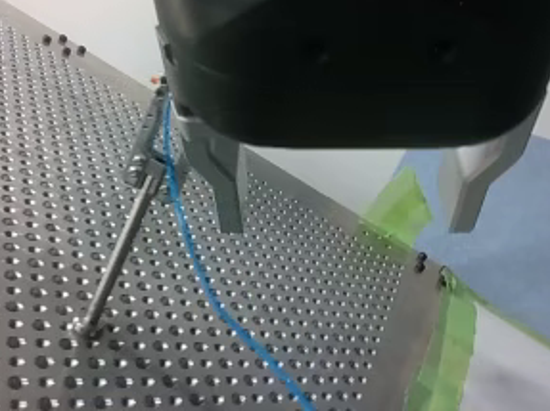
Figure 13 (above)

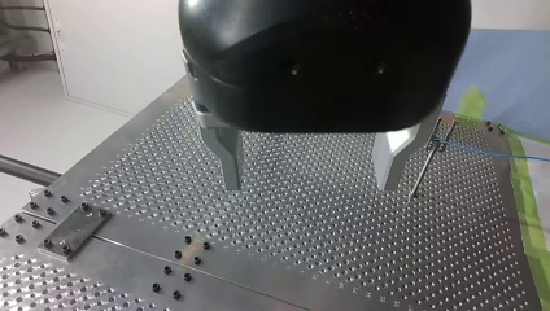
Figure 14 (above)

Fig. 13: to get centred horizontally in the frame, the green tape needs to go left.
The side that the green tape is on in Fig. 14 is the right.
